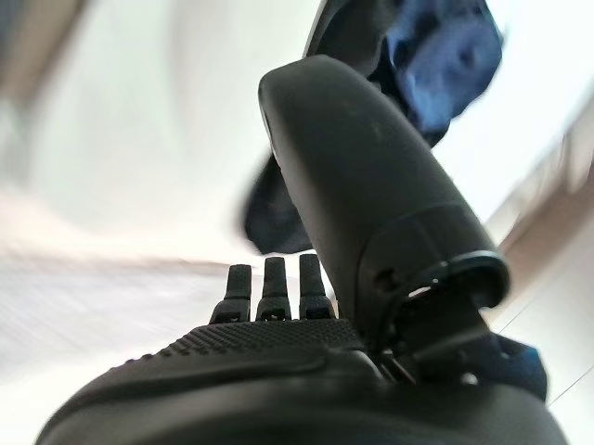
Q: Range to the spot at (271, 59)?
A: 0.081 m B: 0.151 m C: 0.282 m
A: C
